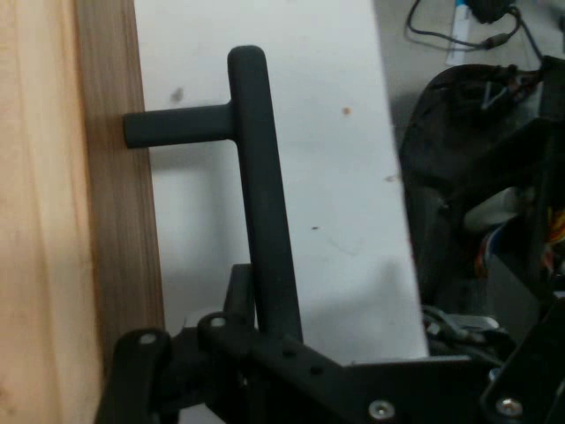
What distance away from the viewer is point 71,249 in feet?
0.376

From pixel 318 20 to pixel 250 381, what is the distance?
20.0cm

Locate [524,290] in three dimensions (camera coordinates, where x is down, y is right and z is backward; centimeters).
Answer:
(2.3, 7.0, -15.6)

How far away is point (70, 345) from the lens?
0.111m

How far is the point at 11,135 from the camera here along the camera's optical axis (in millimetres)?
117

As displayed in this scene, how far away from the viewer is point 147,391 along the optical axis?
10.8cm

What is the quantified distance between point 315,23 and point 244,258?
121mm

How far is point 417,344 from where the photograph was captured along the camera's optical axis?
0.238 m

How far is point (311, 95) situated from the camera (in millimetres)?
258

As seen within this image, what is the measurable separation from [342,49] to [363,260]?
0.341 feet

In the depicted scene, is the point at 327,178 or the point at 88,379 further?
the point at 327,178

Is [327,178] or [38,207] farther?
[327,178]

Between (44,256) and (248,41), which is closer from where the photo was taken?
(44,256)

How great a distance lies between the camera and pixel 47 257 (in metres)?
0.115

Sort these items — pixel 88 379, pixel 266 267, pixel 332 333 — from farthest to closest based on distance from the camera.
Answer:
pixel 332 333 → pixel 266 267 → pixel 88 379

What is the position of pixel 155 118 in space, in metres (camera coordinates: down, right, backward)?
(-0.032, -0.043, -0.182)

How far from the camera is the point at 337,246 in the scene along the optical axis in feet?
0.804

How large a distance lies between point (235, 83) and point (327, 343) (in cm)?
12.1

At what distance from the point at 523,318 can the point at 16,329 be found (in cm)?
13.4

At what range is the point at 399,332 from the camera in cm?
23.8

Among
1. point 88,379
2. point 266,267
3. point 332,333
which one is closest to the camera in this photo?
point 88,379

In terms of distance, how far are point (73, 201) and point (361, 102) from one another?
6.75 inches

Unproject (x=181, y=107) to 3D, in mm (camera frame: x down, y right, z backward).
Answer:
(-50, -48, -255)
